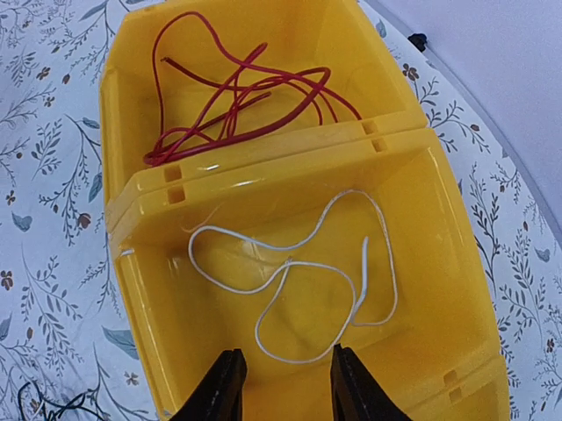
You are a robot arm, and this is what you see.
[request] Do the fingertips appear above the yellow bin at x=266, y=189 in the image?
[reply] no
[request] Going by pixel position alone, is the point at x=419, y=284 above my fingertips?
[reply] yes
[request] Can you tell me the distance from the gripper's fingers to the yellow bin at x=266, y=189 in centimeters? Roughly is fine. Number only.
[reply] 7
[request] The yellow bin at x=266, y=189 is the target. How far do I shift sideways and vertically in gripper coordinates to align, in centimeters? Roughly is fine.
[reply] 1 to the left, 4 up
